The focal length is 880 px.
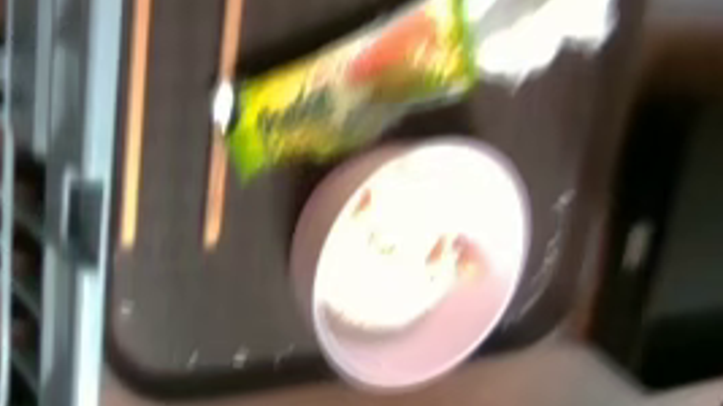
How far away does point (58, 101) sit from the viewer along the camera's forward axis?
0.286 metres

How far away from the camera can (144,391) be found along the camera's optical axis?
0.407 meters

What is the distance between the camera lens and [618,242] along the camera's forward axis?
548mm

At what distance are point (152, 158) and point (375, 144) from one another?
4.48 inches

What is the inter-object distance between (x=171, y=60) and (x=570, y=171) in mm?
249

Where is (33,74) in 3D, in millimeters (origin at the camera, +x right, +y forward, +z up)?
(-114, 294, 45)

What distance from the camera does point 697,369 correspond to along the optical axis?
0.604 metres

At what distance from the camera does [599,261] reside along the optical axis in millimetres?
554

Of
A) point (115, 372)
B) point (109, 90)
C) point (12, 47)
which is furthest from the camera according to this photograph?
point (115, 372)

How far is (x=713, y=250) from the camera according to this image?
611 millimetres

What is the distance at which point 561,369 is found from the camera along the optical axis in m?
0.571

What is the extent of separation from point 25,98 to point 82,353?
96 mm

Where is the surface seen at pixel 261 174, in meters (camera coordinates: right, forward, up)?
(-0.048, 0.410, 0.013)

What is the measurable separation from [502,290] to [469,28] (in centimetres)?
13.2

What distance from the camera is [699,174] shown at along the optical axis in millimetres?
579

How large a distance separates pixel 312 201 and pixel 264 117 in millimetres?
49

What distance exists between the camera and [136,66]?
1.185 feet

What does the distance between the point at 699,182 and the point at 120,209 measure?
0.372 meters

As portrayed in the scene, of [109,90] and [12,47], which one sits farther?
[12,47]

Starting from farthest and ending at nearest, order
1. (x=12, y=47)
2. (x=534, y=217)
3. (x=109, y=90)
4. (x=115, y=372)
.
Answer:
1. (x=534, y=217)
2. (x=115, y=372)
3. (x=12, y=47)
4. (x=109, y=90)

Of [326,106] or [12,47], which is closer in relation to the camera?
[12,47]

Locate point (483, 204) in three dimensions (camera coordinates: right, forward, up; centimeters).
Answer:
(5.8, 45.4, -0.1)
